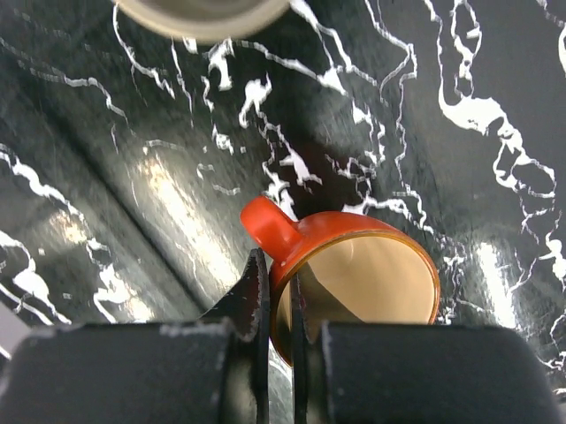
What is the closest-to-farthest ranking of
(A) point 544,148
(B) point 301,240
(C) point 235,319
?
(C) point 235,319, (B) point 301,240, (A) point 544,148

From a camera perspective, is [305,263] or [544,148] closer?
[305,263]

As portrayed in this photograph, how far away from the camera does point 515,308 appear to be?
213mm

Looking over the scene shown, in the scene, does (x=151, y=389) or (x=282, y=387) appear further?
(x=282, y=387)

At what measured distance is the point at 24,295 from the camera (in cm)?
19.0

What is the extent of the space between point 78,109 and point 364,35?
0.129 meters

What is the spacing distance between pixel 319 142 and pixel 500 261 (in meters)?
0.128

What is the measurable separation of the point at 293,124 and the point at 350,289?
0.261 ft

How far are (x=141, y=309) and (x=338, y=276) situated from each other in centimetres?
11.7

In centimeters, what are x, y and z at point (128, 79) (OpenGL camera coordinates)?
(-6.8, 5.9, -14.8)

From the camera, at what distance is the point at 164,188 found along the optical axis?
169 mm

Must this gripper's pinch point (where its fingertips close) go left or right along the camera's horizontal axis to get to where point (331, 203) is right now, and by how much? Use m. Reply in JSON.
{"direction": "right", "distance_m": 0.025}

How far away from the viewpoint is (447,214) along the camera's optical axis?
0.183 meters

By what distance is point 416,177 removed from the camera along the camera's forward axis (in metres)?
0.173

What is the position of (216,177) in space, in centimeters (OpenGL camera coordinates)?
(-3.4, 1.9, -16.8)

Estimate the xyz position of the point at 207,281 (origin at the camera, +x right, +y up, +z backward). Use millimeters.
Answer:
(-44, -36, -192)

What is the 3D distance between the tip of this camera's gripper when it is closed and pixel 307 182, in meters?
0.044

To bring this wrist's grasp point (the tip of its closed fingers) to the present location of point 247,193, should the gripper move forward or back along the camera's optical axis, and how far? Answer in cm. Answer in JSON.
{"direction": "forward", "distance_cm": 2.3}

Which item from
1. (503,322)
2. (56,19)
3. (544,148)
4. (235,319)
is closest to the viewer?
(235,319)

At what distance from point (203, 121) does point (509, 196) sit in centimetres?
16.0

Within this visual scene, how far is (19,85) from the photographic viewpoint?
146 mm

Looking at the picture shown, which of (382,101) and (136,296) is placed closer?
(382,101)

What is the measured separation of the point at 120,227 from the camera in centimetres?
17.6

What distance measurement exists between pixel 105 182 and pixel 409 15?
15.6cm

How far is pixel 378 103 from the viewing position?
158mm

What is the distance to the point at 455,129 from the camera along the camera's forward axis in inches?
6.46

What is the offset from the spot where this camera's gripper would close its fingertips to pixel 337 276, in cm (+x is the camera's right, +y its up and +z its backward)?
(2.5, -0.9, -1.1)
